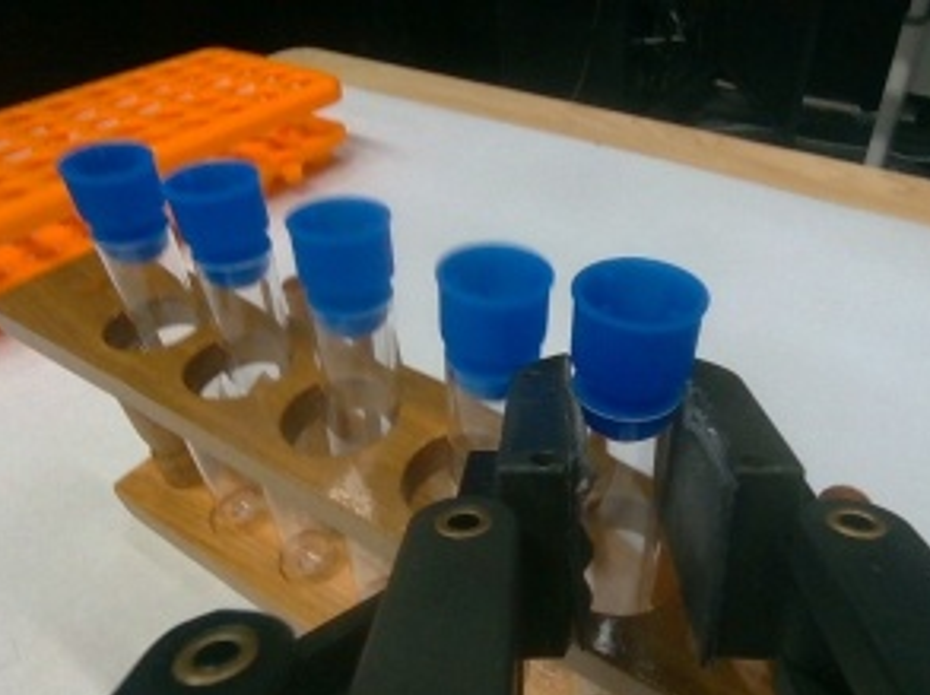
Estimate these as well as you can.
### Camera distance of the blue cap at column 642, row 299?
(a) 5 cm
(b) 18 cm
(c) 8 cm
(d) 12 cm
c

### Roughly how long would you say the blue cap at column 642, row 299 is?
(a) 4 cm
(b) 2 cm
b

